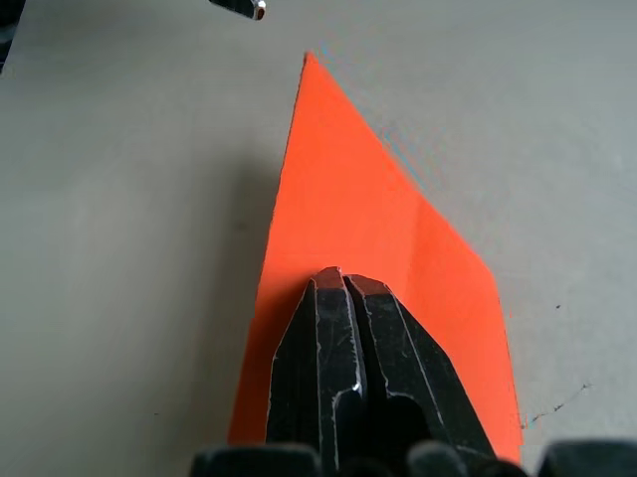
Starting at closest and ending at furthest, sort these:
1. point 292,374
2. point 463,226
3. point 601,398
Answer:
point 292,374, point 601,398, point 463,226

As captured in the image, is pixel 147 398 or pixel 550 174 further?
pixel 550 174

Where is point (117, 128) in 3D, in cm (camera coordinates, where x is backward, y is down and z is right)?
(-17.9, -5.0, -9.3)

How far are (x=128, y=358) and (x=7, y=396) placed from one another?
1.38 inches

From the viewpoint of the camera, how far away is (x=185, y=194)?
155 millimetres

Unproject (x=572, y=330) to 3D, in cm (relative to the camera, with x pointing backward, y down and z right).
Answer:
(-11.7, 2.9, 7.7)

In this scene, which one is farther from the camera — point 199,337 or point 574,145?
point 574,145

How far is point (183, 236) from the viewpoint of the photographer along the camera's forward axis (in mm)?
143

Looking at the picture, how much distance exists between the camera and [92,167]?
16.5 cm

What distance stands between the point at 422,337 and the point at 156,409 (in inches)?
3.20

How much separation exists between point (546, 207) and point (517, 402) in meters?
0.073

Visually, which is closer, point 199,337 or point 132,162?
point 199,337

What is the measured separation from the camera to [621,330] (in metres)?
0.116

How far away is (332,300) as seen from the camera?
0.241 ft

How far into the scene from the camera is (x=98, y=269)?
13.6 centimetres

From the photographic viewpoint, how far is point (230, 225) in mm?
146

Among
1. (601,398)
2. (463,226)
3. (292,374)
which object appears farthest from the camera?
(463,226)

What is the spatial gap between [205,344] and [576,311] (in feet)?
0.379

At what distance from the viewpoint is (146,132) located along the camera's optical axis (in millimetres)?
177

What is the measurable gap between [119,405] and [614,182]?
0.188 meters

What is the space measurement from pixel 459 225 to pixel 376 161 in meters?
0.038

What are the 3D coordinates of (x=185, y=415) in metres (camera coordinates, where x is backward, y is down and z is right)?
(-0.107, 0.050, -0.037)

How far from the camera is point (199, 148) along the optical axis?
16.9cm
